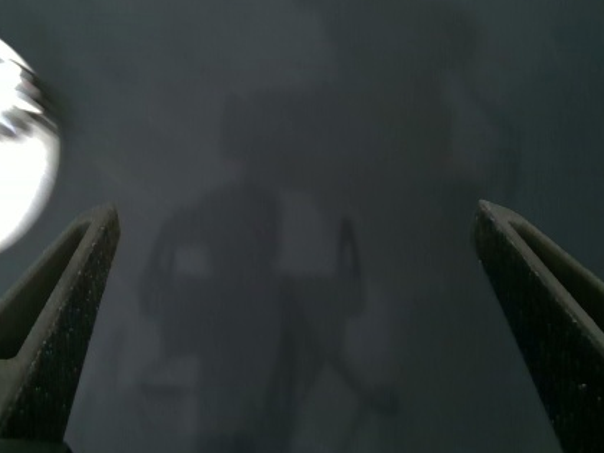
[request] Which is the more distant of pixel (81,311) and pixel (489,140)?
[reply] pixel (489,140)
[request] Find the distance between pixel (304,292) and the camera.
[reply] 0.283 metres
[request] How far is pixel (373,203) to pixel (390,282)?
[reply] 0.049 metres
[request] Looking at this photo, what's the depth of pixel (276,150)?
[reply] 0.275 metres
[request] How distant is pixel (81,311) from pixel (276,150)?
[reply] 0.193 metres
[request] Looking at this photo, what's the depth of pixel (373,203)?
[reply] 0.285 metres
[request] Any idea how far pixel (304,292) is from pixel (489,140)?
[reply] 0.144 metres
